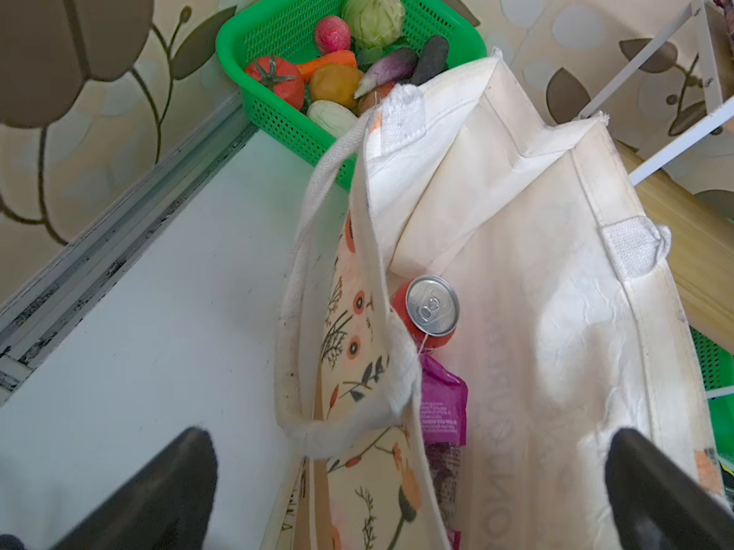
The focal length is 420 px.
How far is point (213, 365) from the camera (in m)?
0.391
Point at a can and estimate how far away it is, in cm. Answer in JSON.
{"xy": [424, 301], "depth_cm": 38.1}
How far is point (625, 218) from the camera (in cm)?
29.2
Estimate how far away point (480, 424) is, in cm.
37.4
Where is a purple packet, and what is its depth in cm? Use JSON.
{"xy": [445, 390], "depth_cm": 32.7}
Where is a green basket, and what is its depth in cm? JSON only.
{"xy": [272, 28], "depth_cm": 53.6}
